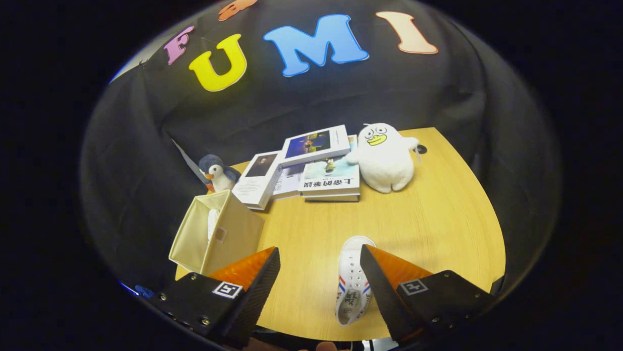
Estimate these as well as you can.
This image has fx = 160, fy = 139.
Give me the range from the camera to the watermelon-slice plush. can't see any watermelon-slice plush
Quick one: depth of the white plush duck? approx. 36.1 centimetres
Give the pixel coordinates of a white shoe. column 352, row 283
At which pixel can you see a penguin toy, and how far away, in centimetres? column 218, row 175, 57.5 centimetres
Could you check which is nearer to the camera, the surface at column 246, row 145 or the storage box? the storage box
